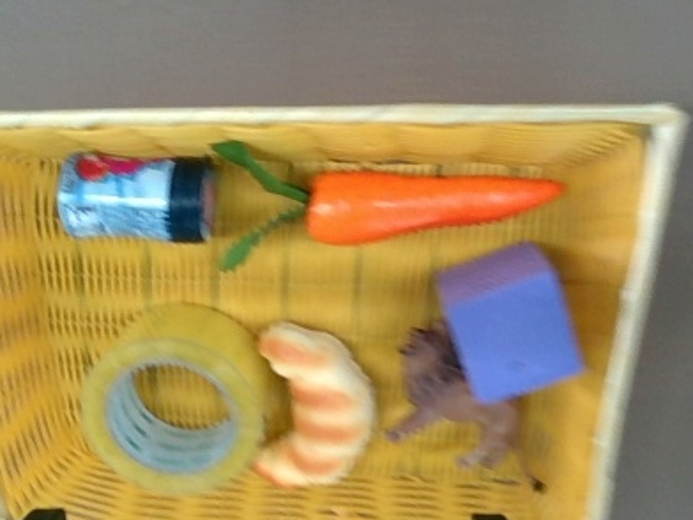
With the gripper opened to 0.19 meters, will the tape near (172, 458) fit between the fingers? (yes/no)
yes
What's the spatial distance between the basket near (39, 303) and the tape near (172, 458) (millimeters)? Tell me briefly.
The Euclidean distance from the basket near (39, 303) to the tape near (172, 458) measures 135 millimeters.
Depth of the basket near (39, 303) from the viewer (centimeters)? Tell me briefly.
In camera coordinates, the basket near (39, 303) has a depth of 45.0 centimeters.
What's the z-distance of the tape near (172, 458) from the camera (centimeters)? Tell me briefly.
The distance from the camera to the tape near (172, 458) is 44.0 centimeters.
